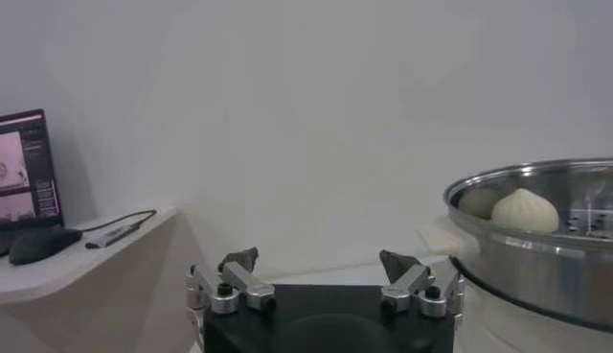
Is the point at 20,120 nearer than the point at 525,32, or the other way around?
the point at 525,32

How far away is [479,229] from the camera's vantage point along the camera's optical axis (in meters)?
0.31

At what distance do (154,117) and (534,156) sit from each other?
791mm

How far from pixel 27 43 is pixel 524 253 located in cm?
92.5

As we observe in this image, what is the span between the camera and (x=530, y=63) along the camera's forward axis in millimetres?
600

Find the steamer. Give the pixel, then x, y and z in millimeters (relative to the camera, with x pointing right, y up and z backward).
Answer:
[536, 259], at (191, -68, -260)

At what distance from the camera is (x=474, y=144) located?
63.8 centimetres

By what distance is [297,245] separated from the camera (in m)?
0.71

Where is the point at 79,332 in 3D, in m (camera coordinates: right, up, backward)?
(-0.582, -0.391, -0.791)

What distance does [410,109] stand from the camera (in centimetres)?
63.4

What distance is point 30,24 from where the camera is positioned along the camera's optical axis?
64.3cm

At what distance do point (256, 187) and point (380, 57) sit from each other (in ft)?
1.21

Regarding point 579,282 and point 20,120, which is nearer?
point 579,282

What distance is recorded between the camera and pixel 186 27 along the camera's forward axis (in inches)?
24.80

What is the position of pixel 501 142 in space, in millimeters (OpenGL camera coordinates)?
(391, 71, -633)

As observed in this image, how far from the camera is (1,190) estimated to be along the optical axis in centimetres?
66.2

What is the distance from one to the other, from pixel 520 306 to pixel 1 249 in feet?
2.64

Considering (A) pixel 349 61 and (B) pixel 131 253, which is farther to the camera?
(B) pixel 131 253
